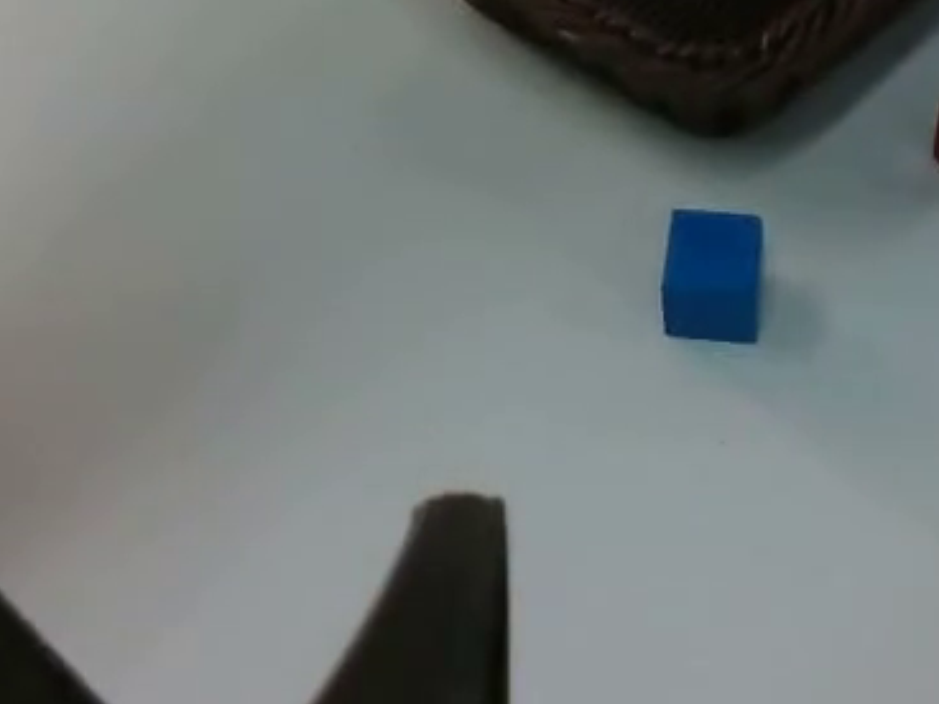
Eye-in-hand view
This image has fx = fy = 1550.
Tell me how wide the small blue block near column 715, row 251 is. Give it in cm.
~2.7 centimeters.
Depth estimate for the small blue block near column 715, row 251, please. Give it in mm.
~464 millimeters.
